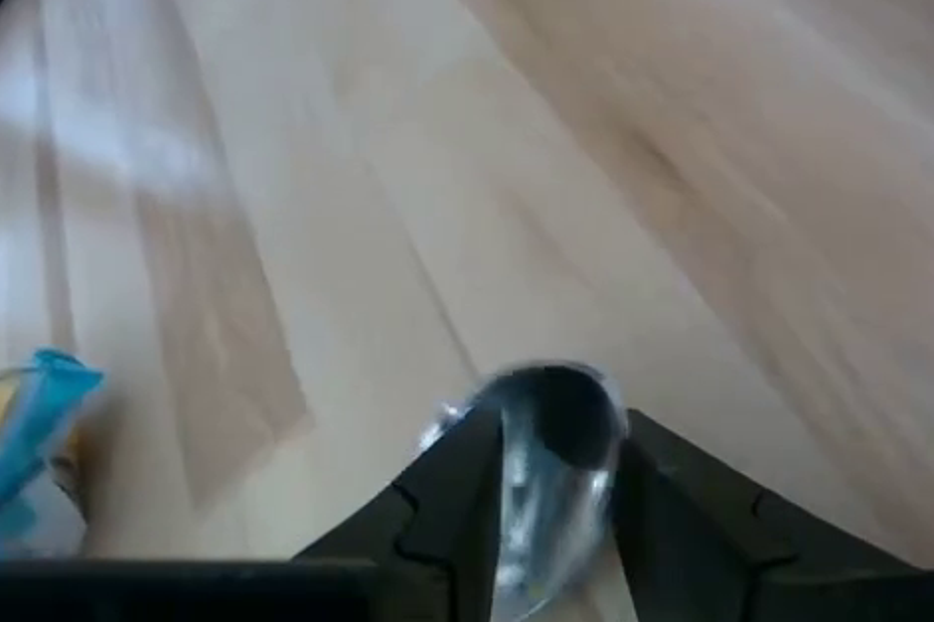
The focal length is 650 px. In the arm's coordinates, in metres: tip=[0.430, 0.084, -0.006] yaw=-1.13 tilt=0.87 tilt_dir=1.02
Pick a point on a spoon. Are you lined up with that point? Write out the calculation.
Spoon: at (543, 467)
Going straight down, the gripper lands at: (560, 431)
Offset right in the image ≈ -0.002 m
Offset up in the image ≈ -0.007 m
Image right, in the arm's axes = (cos(yaw), sin(yaw)) = (cos(-1.13), sin(-1.13)) = (0.427, -0.904)
Image up, in the arm's axes = (-sin(yaw), cos(yaw)) = (0.904, 0.427)
Move = offset right · image right + offset up · image up = -0.002 · (0.427, -0.904) + (-0.007) · (0.904, 0.427) = (-0.007, -0.001) m
Goal = tip + move = (0.430, 0.084) + (-0.007, -0.001) = (0.423, 0.083) m
Distance to move = √((-0.007)² + (-0.001)²) = 0.007 m
Lined up (within 0.02 m)? 0.007 < 0.02, so yes
